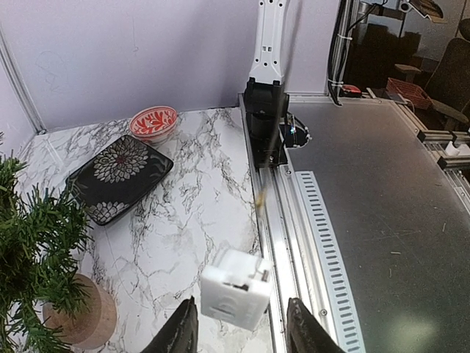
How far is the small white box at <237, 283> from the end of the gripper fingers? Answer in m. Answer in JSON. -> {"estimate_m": 0.024}
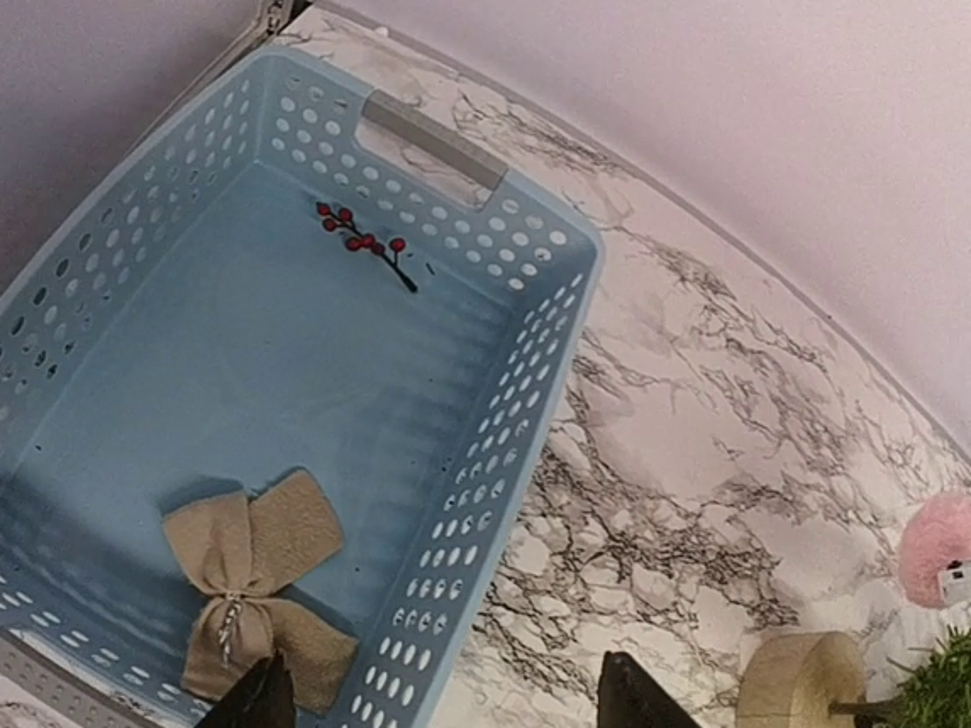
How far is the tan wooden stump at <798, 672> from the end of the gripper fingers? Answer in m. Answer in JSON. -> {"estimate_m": 0.332}
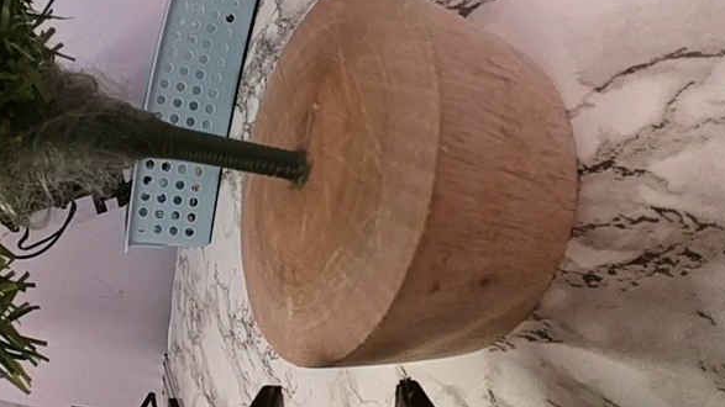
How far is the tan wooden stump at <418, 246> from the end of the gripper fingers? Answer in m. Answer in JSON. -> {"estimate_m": 0.049}
